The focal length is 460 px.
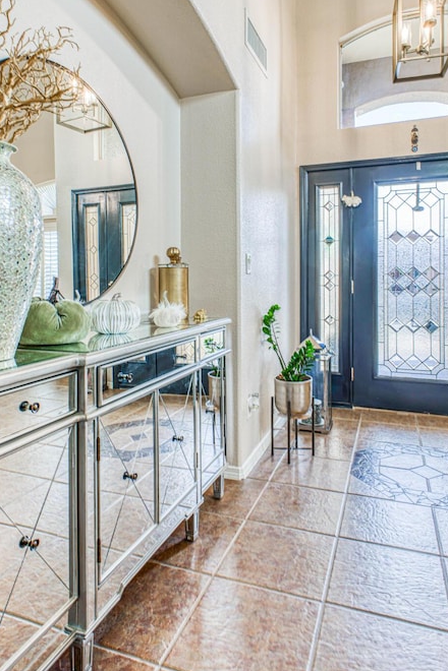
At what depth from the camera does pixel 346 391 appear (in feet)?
13.9

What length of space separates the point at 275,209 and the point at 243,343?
122 centimetres

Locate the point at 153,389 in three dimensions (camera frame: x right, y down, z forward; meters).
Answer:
(-0.27, 0.20, 1.78)

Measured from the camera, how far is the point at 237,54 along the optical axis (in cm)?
259

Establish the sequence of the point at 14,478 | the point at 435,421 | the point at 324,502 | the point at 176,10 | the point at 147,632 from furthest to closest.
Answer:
the point at 435,421 → the point at 324,502 → the point at 176,10 → the point at 147,632 → the point at 14,478

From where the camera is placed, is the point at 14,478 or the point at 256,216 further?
the point at 256,216

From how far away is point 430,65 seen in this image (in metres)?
3.92

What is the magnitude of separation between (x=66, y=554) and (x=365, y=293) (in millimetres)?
3313

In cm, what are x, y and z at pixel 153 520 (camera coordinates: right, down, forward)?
(-27, 69, 185)

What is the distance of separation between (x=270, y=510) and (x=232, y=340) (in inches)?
37.1

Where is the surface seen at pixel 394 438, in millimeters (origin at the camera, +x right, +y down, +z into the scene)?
(1261, 742, 3509)

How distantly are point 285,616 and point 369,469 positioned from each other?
142 cm

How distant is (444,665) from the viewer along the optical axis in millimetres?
1564

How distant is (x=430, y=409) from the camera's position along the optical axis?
159 inches

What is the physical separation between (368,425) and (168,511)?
2.31 meters

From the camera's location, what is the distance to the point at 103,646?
167 centimetres

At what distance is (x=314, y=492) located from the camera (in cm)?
270

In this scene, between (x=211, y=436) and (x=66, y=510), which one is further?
(x=211, y=436)

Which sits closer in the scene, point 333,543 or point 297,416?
point 333,543

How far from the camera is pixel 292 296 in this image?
13.6 ft

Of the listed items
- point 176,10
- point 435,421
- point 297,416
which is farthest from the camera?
point 435,421

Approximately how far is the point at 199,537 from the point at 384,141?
343cm

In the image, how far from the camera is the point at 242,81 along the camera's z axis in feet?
8.79
